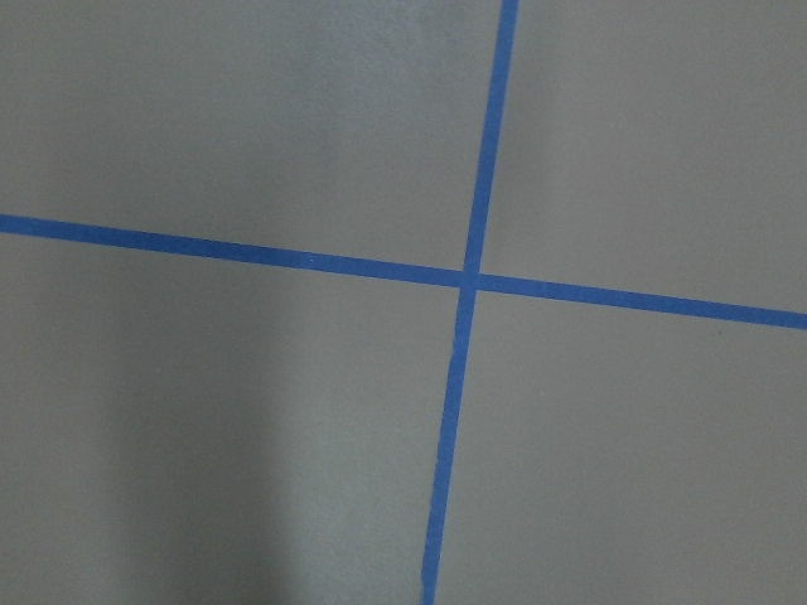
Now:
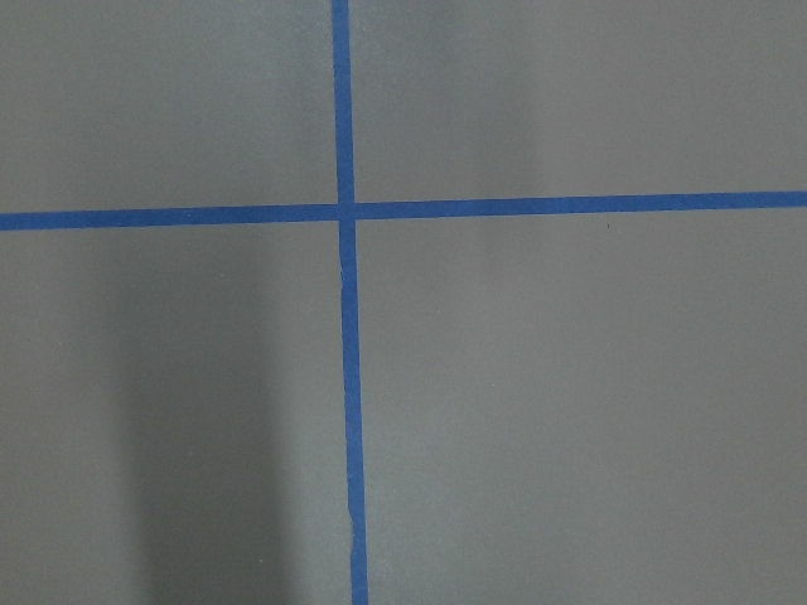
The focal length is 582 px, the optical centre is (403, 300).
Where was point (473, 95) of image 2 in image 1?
[611, 183]
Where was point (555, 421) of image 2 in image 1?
[636, 516]
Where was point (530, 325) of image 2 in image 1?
[628, 419]
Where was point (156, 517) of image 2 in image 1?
[228, 560]
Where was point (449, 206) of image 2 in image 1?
[570, 289]
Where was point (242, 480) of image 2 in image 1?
[320, 535]
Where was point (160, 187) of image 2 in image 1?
[286, 226]
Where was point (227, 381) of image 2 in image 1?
[322, 432]
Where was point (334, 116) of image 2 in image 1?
[472, 182]
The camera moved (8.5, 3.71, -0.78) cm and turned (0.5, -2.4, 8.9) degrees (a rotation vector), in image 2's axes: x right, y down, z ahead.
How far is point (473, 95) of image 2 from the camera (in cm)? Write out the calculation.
In image 1: (611, 183)
Lens distortion: small
Corrected for the turn = (611, 183) rotated by (-0.5, 2.4, -8.9) degrees = (618, 153)
Parallax in x = 618 - 473 = 145 px
Pixels from centre = 618 - 403 = 215 px
Depth = (focal length * move right - pixels from centre * move ahead) / parallax = (582 * 8.5 - 215 * (-0.78)) / 145 = (4947 - (-167.7)) / 145 = 5114.7 / 145 = 35.3 cm
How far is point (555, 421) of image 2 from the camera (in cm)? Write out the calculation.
In image 1: (636, 516)
Lens distortion: small
Corrected for the turn = (636, 516) rotated by (-0.5, 2.4, -8.9) degrees = (697, 484)
Parallax in x = 697 - 555 = 142 px
Pixels from centre = 697 - 403 = 294 px
Depth = (focal length * move right - pixels from centre * move ahead) / parallax = (582 * 8.5 - 294 * (-0.78)) / 142 = (4947 - (-229.32)) / 142 = 5176.32 / 142 = 36.5 cm
